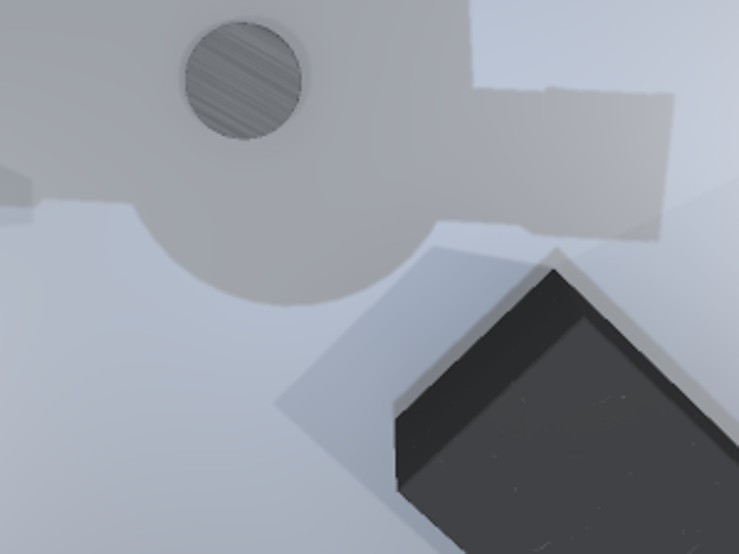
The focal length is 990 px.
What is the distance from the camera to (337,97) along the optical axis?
0.195 meters

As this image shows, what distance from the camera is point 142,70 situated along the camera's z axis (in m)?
0.193

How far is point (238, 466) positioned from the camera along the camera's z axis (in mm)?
218

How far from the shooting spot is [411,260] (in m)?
0.205

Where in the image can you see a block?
[629,508]

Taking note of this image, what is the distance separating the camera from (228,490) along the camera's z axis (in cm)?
22.0

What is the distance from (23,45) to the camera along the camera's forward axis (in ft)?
0.630

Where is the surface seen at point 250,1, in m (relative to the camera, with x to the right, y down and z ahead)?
(-0.023, -0.054, 0.189)

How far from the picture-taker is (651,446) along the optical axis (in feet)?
0.598

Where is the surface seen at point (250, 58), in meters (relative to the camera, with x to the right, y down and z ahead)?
(-0.023, -0.043, 0.191)

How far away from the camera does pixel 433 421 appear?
0.196 meters

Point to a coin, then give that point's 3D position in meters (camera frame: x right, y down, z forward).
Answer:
(243, 80), at (-0.025, -0.039, 0.192)
